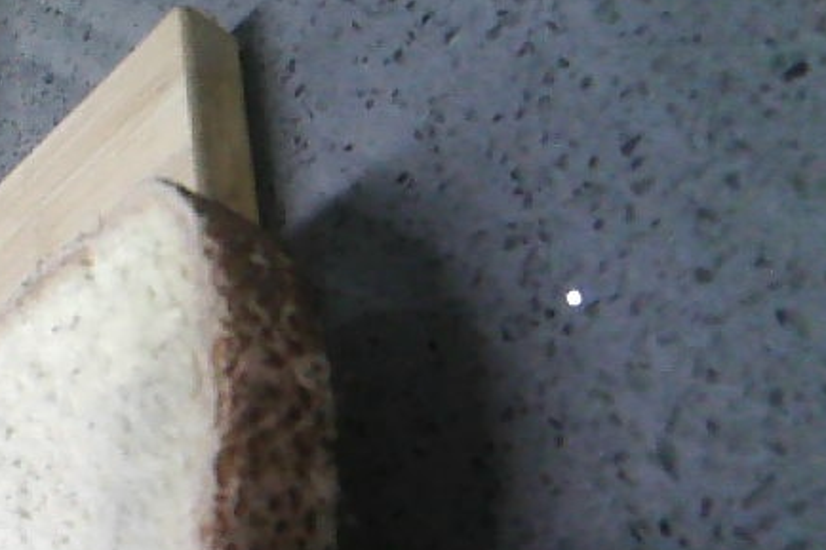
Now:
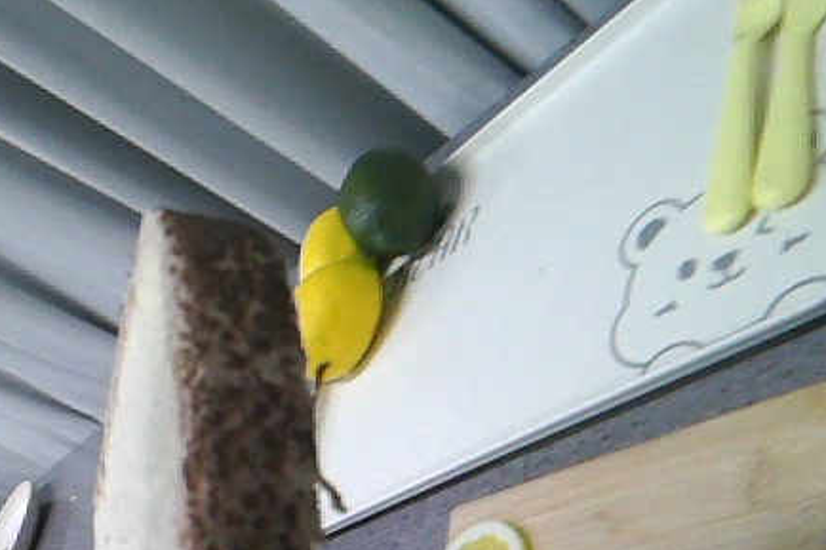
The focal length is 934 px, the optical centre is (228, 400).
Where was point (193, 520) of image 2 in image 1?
moved
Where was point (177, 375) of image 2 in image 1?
moved
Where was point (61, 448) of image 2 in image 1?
out of view
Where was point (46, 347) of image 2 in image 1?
out of view
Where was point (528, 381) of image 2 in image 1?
out of view
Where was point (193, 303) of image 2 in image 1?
moved
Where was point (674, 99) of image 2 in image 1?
out of view
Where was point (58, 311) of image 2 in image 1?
out of view
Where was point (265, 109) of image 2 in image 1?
out of view
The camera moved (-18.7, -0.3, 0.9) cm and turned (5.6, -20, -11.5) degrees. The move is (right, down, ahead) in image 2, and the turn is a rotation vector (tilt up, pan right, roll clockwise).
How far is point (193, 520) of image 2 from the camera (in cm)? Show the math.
Same point in image 1: it moved, so can't triangulate
Depth ≈ 9.7 cm
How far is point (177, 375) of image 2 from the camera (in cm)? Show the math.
Same point in image 1: it moved, so can't triangulate
Depth ≈ 10.4 cm
